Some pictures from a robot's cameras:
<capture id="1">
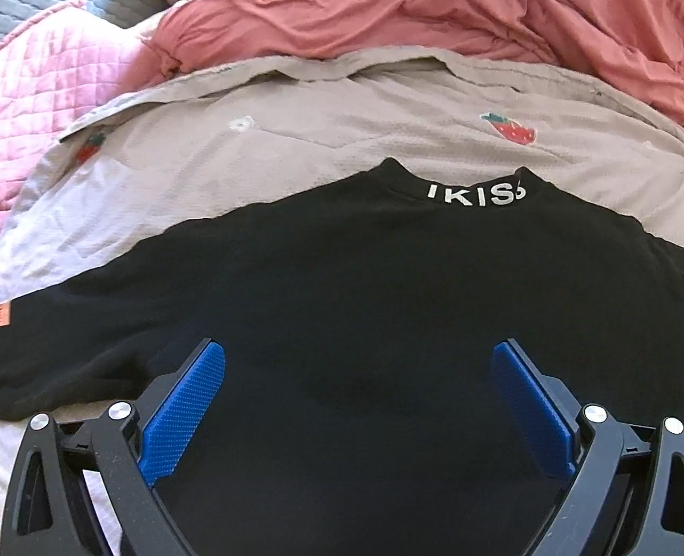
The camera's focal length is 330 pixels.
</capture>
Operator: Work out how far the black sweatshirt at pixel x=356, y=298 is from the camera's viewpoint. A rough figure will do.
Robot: ~203 mm.
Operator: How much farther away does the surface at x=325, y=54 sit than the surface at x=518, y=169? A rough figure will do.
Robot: ~132 mm.
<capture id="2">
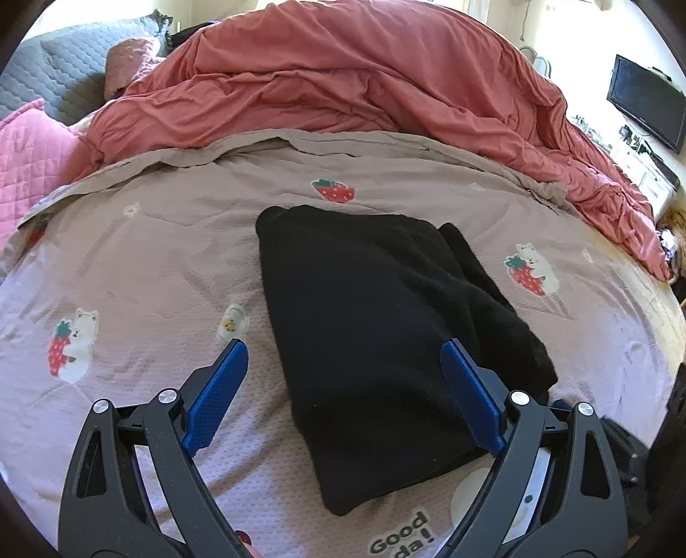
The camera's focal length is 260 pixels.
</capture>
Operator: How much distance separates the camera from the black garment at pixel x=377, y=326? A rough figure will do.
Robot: ~156 mm.
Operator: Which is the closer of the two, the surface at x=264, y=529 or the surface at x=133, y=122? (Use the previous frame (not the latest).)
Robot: The surface at x=264, y=529.
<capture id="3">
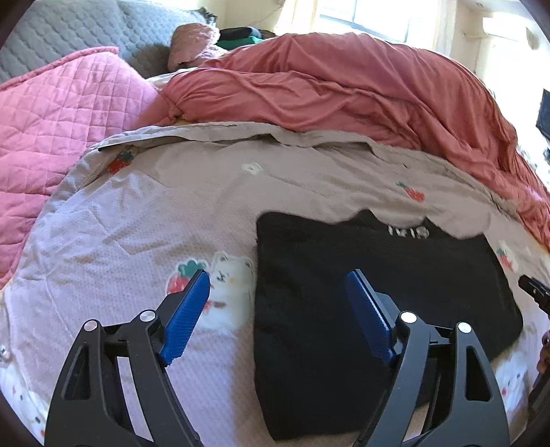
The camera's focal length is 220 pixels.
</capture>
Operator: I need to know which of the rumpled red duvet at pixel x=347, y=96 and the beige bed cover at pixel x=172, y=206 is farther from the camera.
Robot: The rumpled red duvet.
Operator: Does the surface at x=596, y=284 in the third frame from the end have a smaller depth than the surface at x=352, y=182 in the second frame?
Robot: Yes.
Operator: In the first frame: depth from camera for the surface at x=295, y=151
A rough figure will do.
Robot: ~305 mm.
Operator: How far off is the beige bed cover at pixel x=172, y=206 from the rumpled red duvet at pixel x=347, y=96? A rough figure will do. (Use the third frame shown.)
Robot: ~469 mm.
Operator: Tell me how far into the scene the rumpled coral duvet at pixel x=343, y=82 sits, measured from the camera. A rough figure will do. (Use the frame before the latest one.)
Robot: ~423 mm.
